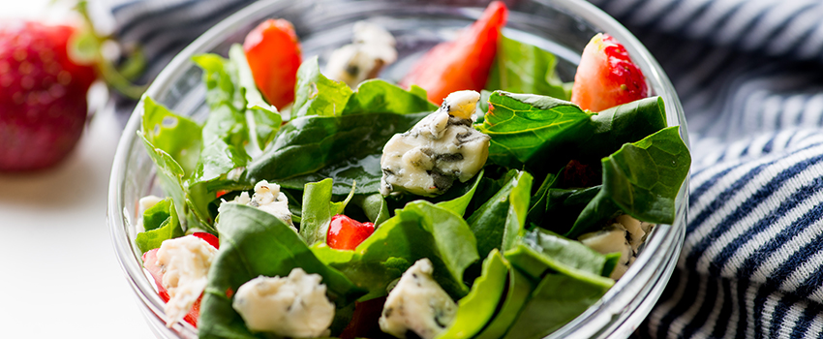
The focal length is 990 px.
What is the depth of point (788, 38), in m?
0.35
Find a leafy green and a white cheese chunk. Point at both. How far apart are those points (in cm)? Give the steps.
Leafy green: pixel (562, 130), depth: about 24.4 cm
White cheese chunk: pixel (436, 150), depth: about 24.3 cm
Gap across the image: about 3.1 cm
Depth gap = 24.4 - 24.3 = 0.1 cm
Total distance = sqrt(gap across the image^2 + depth gap^2) = sqrt(3.1^2 + 0.1^2) = 3.1 cm
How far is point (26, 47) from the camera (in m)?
0.37
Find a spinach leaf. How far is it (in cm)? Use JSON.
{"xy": [330, 151], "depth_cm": 26.5}
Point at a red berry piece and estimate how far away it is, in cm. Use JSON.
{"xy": [274, 60], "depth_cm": 30.6}
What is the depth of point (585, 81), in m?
0.27
